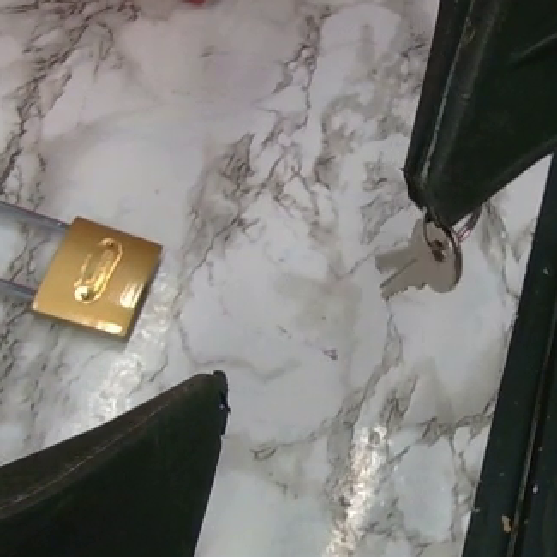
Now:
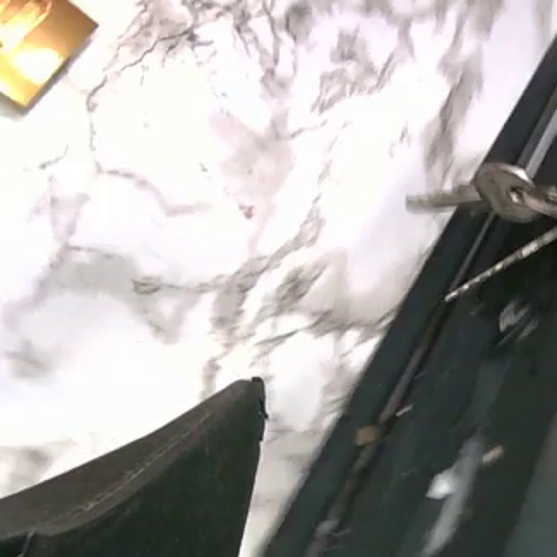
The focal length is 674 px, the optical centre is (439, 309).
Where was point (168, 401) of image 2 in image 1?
[313, 549]
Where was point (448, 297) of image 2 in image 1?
[545, 365]
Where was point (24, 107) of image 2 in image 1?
[125, 335]
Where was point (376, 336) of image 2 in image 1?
[487, 425]
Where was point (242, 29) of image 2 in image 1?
[280, 198]
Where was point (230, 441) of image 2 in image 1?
on the gripper
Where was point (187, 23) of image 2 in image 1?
[233, 212]
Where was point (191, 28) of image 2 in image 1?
[237, 215]
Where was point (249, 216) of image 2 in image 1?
[335, 358]
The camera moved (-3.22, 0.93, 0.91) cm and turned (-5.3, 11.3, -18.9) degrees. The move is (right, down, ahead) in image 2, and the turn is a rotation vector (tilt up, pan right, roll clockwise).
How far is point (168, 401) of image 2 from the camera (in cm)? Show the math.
Match in image 1: (313, 549)
Lens distortion: small
With the camera's turn undone = (313, 549) rotated by (5.3, -11.3, 18.9) degrees = (110, 418)
Shift in x = 110 - 168 = -58 px
Pixels from centre = 110 - 439 = -329 px
Depth = (focal length × move right - pixels from centre × move ahead) / shift = (674 × (-3.22) - (-329) × 0.91) / (-58) = (-2170.28 - (-299.39)) / (-58) = -1870.89 / (-58) = 32.3 cm
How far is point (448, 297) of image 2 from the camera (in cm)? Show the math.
Match in image 1: (545, 365)
Lens distortion: small
With the camera's turn undone = (545, 365) rotated by (5.3, -11.3, 18.9) degrees = (400, 312)
Shift in x = 400 - 448 = -48 px
Pixels from centre = 400 - 439 = -39 px
Depth = (focal length × move right - pixels from centre × move ahead) / shift = (674 × (-3.22) - (-39) × 0.91) / (-48) = (-2170.28 - (-35.49)) / (-48) = -2134.79 / (-48) = 44.5 cm
